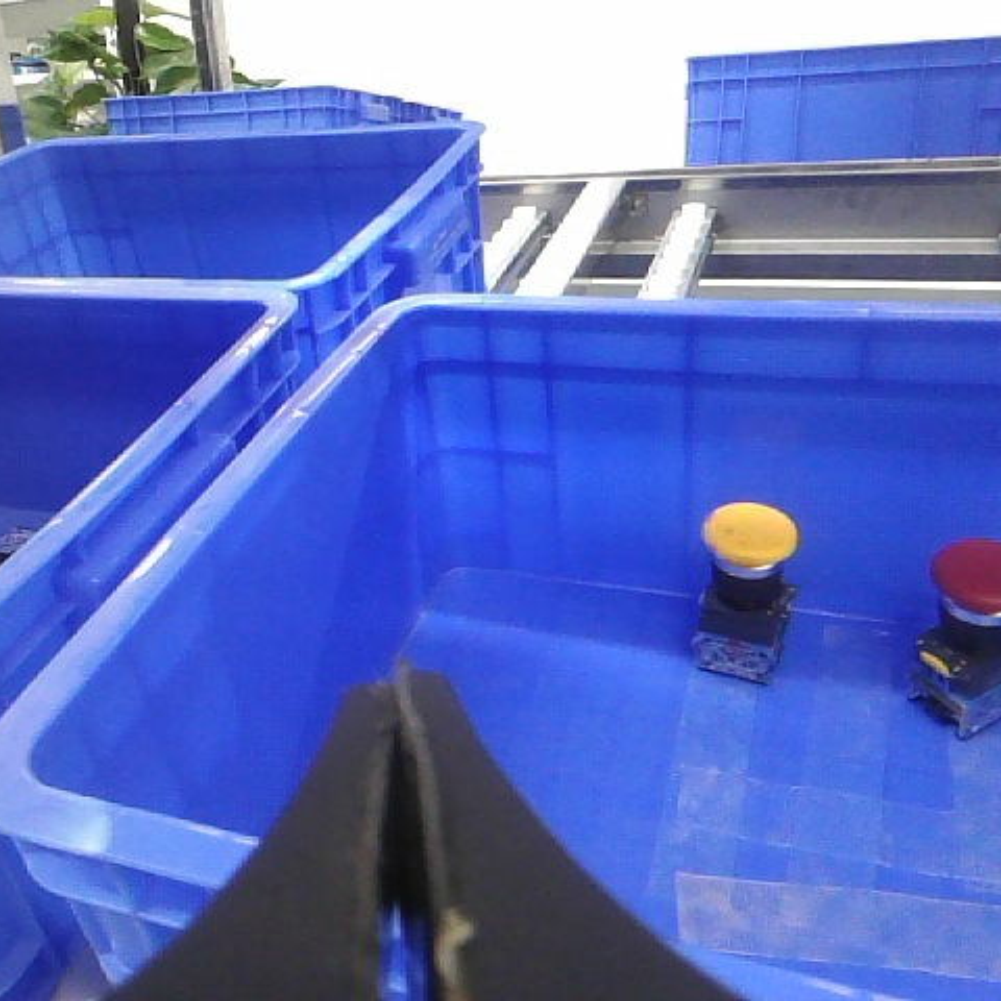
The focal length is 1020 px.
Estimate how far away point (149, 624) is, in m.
0.307
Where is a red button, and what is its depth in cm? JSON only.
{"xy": [989, 574], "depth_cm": 37.9}
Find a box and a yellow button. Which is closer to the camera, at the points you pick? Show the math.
Box: at (232, 192), depth ≈ 82.6 cm
Yellow button: at (747, 532), depth ≈ 41.7 cm
Comparison: 41.7 < 82.6
Closer: yellow button
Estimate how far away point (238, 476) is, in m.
0.362
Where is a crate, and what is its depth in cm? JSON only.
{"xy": [970, 94], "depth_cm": 97.2}
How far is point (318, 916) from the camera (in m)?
0.071
